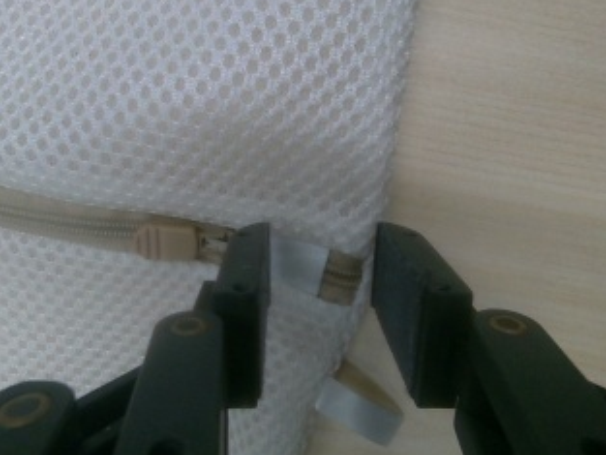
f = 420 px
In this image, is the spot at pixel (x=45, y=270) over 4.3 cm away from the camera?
yes

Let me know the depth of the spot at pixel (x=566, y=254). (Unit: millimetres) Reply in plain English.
The spot at pixel (x=566, y=254) is at a depth of 120 mm.

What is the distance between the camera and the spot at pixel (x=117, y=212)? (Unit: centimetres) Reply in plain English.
The spot at pixel (x=117, y=212) sits 9.8 cm from the camera.

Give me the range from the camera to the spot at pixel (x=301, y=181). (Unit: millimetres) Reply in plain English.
The distance from the camera to the spot at pixel (x=301, y=181) is 93 mm.

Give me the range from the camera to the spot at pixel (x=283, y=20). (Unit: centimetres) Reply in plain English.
The distance from the camera to the spot at pixel (x=283, y=20) is 8.7 cm.

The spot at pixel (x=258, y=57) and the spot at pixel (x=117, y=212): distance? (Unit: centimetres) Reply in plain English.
A straight line from the spot at pixel (x=258, y=57) to the spot at pixel (x=117, y=212) would be 4.8 cm long.

